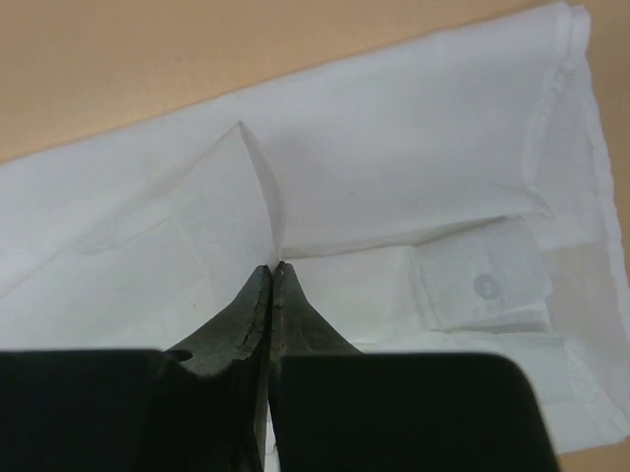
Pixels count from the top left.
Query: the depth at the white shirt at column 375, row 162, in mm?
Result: 229 mm
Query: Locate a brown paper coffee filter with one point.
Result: not found
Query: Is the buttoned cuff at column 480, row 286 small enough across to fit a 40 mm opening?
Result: nope
